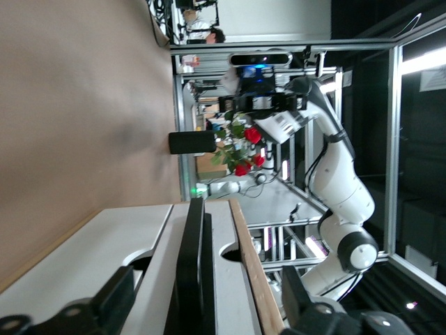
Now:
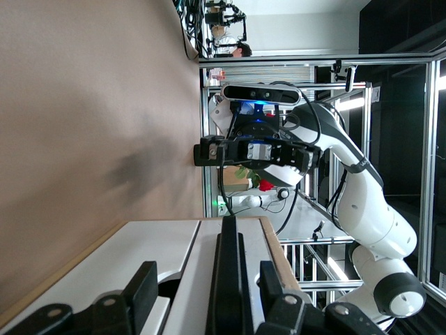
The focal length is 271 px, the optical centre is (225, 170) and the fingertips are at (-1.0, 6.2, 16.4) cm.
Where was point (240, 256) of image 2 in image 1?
[204, 231]
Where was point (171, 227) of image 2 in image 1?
[145, 212]
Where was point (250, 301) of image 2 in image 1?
[213, 268]
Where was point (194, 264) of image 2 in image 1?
[165, 243]
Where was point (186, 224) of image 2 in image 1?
[159, 208]
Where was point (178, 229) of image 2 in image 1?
[152, 214]
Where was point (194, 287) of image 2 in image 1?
[164, 263]
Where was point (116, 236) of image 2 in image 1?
[90, 224]
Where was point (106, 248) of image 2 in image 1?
[81, 235]
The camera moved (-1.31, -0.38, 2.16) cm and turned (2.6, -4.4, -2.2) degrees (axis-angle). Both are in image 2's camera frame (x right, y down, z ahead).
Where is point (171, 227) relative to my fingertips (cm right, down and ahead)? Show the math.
Match in image 1: (145, 212)
Lens distortion: small
With the camera's turn undone = (145, 212) rotated by (-2.6, 4.4, 2.2) degrees = (165, 221)
Shift in x = 165 - 171 = -6 px, too small to triangulate
Depth ≈ 34.9 cm
Right of the camera = (x - centre x) * depth / focal length = (171 - 225) * 34.9 / 271 = -7.0 cm
Down from the camera = (y - centre y) * depth / focal length = (227 - 170) * 34.9 / 271 = 7.3 cm
Offset = (right, down, depth) - fingertips = (-7.0, 7.3, 34.9) - (-1.0, 6.2, 16.4) = (-6.0, 1.1, 18.5) cm
Between the fingers? no
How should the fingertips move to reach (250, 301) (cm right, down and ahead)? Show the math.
Match in image 1: (213, 268)
Lens distortion: small
With the camera's turn undone = (213, 268) rotated by (-2.6, 4.4, 2.2) degrees = (230, 282)
Shift in x = 230 - 250 = -20 px
Pixels from centre = 230 - 225 = 5 px
Depth = (focal length * move right - pixels from centre * move ahead) / shift = (271 * (-1.31) - 5 * 2.16) / (-20) = (-355.01 - 10.8) / (-20) = -365.81 / (-20) = 18.3 cm
Right of the camera = (x - centre x) * depth / focal length = (250 - 225) * 18.3 / 271 = 1.7 cm
Down from the camera = (y - centre y) * depth / focal length = (301 - 170) * 18.3 / 271 = 8.8 cm
Offset = (right, down, depth) - fingertips = (1.7, 8.8, 18.3) - (-1.0, 6.2, 16.4) = (2.7, 2.6, 1.9) cm
Between the fingers? no
